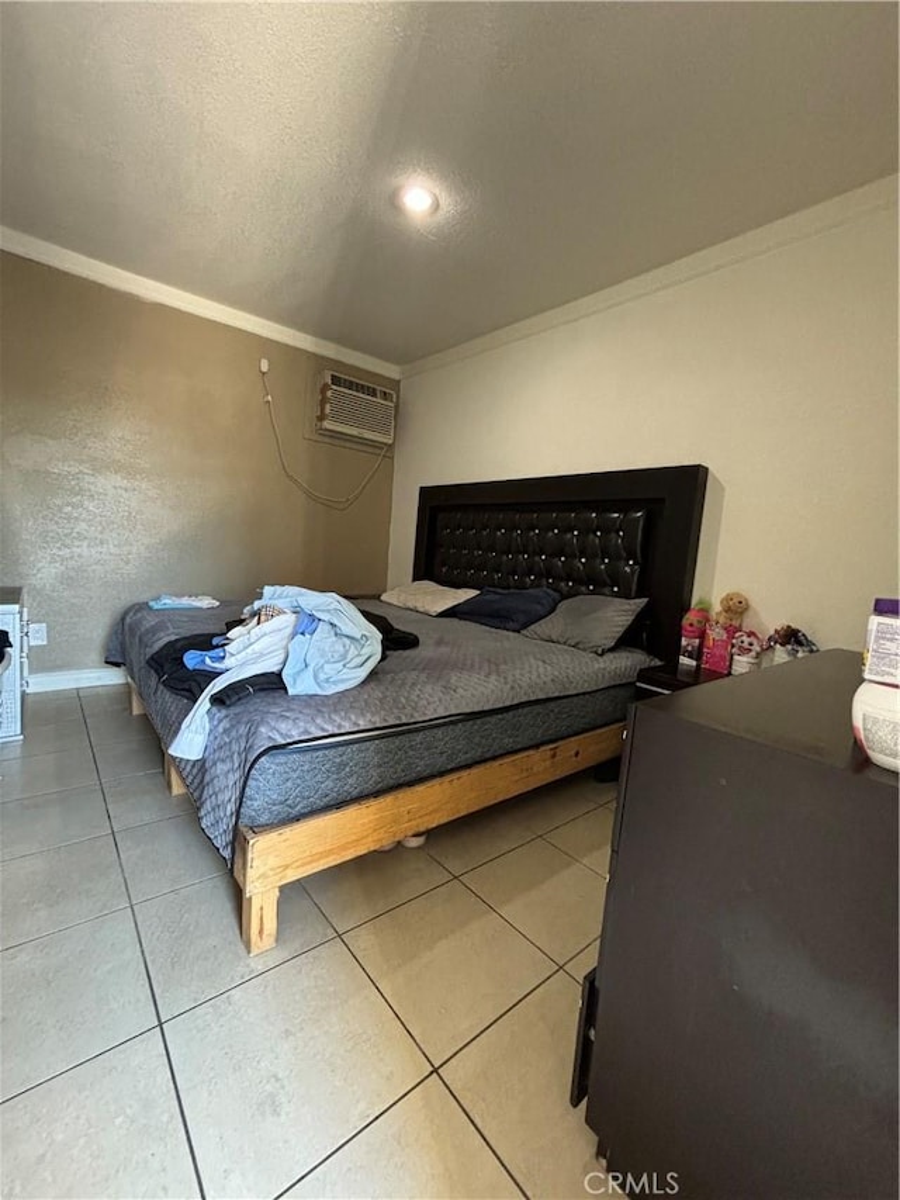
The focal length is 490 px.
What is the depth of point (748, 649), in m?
2.070
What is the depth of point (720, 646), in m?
2.154
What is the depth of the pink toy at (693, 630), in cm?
223.6
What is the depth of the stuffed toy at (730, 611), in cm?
218.4
